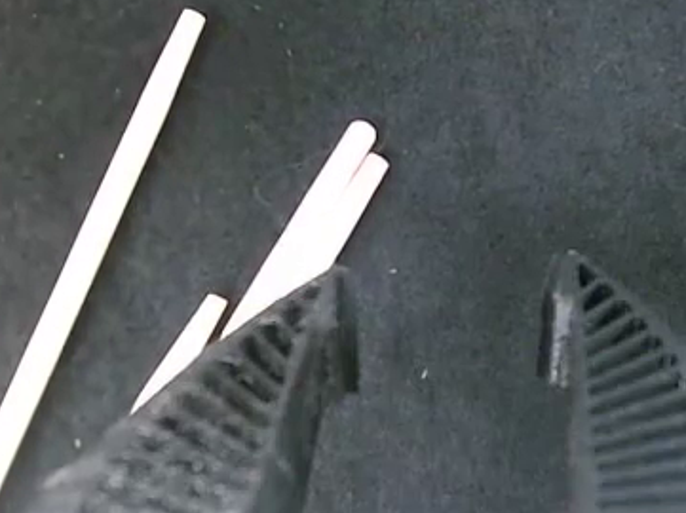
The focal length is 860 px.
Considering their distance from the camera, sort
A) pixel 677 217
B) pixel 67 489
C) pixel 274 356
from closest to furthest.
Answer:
1. pixel 67 489
2. pixel 274 356
3. pixel 677 217

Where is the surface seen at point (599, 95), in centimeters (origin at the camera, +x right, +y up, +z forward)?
(5.0, 3.1, 16.5)

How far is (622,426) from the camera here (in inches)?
3.79

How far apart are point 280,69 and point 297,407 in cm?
8.5

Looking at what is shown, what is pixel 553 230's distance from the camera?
0.16m

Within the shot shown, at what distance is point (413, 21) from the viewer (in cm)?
17.1

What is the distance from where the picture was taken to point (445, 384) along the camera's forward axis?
0.16 meters

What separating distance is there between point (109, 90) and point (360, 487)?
0.09 m

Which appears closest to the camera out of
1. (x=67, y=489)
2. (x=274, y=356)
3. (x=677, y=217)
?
(x=67, y=489)

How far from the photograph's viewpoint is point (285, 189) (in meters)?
0.17

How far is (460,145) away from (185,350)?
65 mm

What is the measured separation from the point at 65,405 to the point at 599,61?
12.2 centimetres

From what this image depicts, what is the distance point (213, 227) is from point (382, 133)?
0.123ft

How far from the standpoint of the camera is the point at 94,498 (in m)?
0.09

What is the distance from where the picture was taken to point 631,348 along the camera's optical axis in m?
0.11

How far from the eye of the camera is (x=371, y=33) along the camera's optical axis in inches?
6.74

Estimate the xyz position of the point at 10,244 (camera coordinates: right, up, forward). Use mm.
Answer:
(-64, 3, 174)

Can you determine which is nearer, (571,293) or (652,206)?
(571,293)

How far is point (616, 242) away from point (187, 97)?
89 millimetres

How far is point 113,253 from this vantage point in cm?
17.2

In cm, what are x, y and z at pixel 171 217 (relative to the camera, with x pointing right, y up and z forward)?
(-3.3, 0.8, 17.1)

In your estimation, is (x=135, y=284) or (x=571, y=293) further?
(x=135, y=284)

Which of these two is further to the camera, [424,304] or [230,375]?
[424,304]
